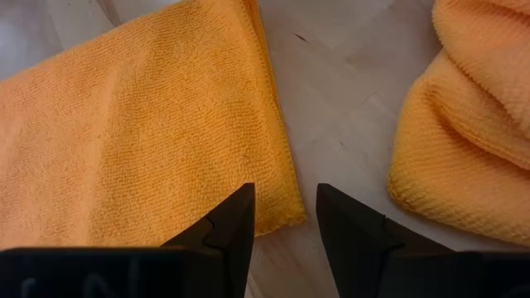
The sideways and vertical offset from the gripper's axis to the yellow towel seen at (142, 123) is 7.9 cm left and 1.9 cm up.
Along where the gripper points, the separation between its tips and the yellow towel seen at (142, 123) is 4.8 cm.
